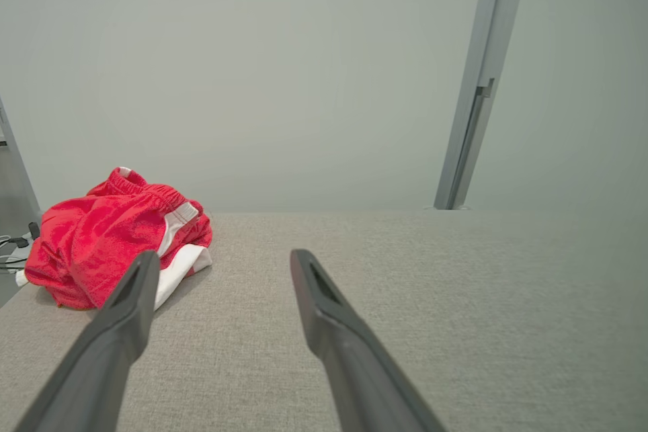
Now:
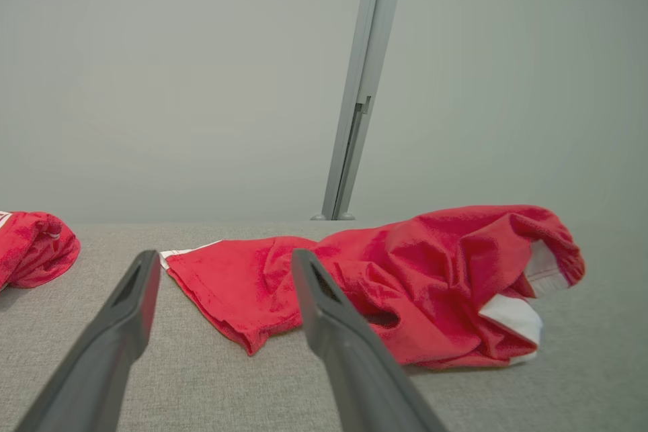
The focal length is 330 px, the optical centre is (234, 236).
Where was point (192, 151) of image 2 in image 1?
[298, 145]
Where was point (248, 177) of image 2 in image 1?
[353, 168]
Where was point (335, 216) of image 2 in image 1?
[450, 204]
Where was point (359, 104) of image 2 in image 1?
[480, 87]
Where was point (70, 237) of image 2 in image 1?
[206, 221]
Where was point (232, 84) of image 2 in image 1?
[341, 76]
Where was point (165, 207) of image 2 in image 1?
[269, 199]
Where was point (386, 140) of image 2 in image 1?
[512, 125]
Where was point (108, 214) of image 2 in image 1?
[216, 207]
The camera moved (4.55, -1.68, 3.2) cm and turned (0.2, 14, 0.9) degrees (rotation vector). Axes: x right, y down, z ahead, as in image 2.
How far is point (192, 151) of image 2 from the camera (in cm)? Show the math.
Same point in image 1: (298, 145)
Lens distortion: small
Corrected for the turn = (298, 145) rotated by (-0.2, -14, -0.9) degrees = (215, 147)
Disparity in x = 215 - 192 = 23 px
Pixels from centre = 215 - 234 = -19 px
Depth = (focal length * move right - pixels from centre * move ahead) / disparity = (330 * 4.55 - (-19) * 3.2) / 23 = (1501.5 - (-60.8)) / 23 = 1562.3 / 23 = 67.9 cm
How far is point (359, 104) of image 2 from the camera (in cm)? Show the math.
Same point in image 1: (480, 87)
Lens distortion: too large to triangulate
Depth ~ 66.5 cm
